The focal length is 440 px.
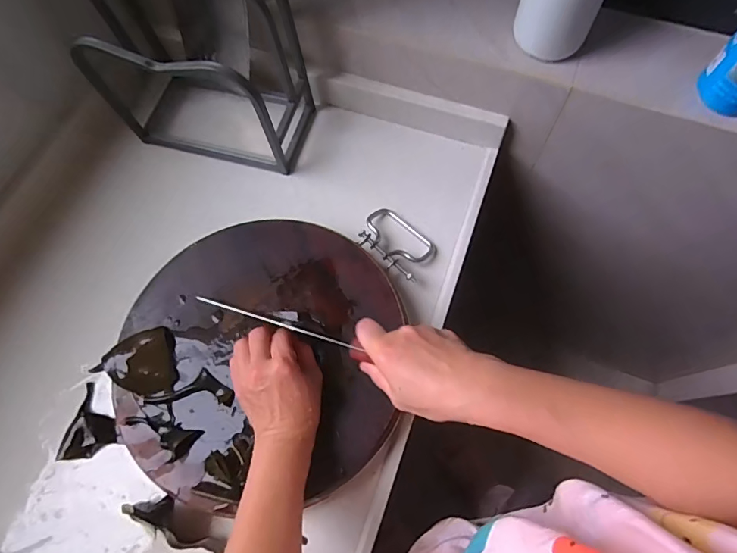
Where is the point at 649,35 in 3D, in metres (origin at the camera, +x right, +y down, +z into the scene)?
(0.326, -0.279, 0.493)

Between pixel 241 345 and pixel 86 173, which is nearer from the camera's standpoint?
pixel 241 345

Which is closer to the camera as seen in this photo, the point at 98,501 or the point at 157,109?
the point at 98,501

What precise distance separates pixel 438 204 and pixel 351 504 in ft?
1.212

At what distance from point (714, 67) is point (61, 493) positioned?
808 millimetres

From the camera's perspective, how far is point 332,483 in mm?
421

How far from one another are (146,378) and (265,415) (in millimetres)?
146

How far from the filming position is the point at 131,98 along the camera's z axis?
0.581 meters

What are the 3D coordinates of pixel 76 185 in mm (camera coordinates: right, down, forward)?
(-385, -120, 599)

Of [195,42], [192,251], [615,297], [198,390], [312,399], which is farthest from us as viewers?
[615,297]

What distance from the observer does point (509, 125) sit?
570 mm

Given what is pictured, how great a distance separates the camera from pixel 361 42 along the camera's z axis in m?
0.563

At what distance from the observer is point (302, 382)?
0.402 m

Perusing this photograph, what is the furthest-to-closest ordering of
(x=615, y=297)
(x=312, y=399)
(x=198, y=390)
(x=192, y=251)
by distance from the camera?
(x=615, y=297), (x=192, y=251), (x=198, y=390), (x=312, y=399)

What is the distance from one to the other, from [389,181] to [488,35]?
8.32 inches

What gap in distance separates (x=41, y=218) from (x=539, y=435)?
2.038ft

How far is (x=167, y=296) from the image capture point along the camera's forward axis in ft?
1.630

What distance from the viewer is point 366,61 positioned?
57.6cm

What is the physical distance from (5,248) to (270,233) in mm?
321

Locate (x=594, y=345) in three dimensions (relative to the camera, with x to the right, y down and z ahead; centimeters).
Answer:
(54.9, 16.8, 104.1)

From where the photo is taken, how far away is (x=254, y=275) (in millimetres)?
497

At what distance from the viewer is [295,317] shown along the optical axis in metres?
0.477

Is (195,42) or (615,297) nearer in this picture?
(195,42)
